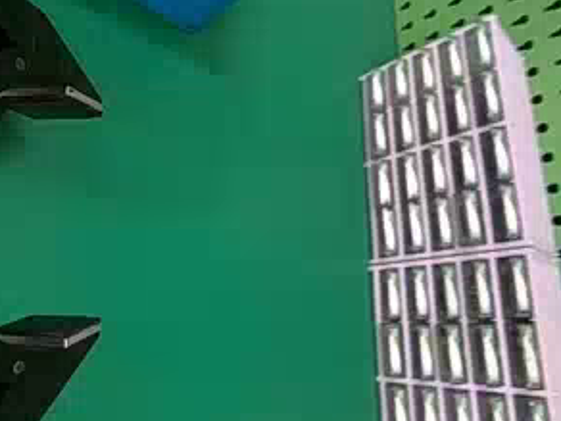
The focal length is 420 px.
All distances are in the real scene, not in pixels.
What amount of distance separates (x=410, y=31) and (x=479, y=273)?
1.826 feet

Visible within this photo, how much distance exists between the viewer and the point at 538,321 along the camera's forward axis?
0.473 metres

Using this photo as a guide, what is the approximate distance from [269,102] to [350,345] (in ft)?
1.132

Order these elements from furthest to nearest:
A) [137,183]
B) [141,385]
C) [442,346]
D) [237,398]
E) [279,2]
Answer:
[279,2], [442,346], [237,398], [137,183], [141,385]

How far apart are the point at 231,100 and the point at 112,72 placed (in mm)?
144

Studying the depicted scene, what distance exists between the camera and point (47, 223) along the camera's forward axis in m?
0.317

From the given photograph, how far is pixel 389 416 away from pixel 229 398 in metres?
0.280

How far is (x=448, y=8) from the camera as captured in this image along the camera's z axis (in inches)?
31.53

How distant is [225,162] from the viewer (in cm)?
46.5

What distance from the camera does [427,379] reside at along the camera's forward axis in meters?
0.546

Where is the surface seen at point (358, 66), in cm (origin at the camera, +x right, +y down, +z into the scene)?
(13.7, -25.3, 73.0)

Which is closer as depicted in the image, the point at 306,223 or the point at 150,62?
the point at 150,62

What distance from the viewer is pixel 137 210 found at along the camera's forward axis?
0.376 metres

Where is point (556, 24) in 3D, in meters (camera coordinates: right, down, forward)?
(0.440, -0.298, 0.659)

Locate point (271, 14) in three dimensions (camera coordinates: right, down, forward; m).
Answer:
(-0.012, -0.273, 0.579)

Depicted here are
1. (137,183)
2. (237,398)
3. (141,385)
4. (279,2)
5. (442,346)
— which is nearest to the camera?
(141,385)

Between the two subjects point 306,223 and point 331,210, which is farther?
point 331,210

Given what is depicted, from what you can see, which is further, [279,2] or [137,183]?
[279,2]

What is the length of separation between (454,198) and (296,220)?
22.0cm

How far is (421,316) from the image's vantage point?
22.32 inches

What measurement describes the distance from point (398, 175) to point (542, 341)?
0.944ft

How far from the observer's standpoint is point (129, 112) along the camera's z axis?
0.389 m

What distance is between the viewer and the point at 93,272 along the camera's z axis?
0.336 meters
